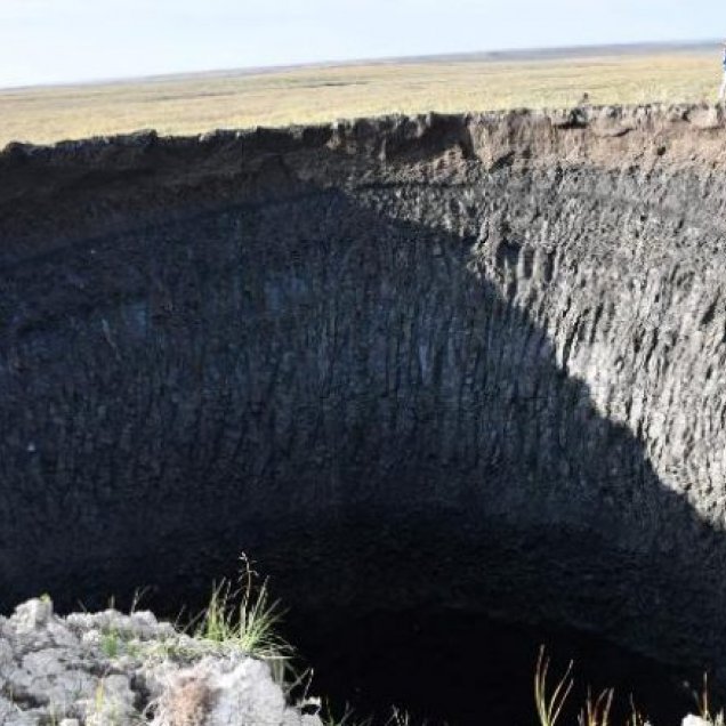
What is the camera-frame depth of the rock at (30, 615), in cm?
655.9
